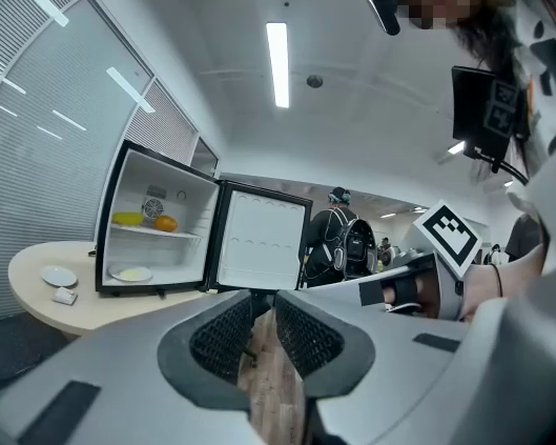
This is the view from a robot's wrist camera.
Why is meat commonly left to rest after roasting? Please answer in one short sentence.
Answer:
Resting helps the meat retain its juices when it is carved.
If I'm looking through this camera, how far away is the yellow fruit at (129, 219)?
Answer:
around 433 millimetres
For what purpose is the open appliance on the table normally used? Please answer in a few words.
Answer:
Keeping food and drinks cold
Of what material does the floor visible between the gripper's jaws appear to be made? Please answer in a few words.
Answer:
Wood or wood-look planks
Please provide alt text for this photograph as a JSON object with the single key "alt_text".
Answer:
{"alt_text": "Wide-angle view past a gripper's jaws of an open mini fridge on a table, with people in the background of a bright room."}
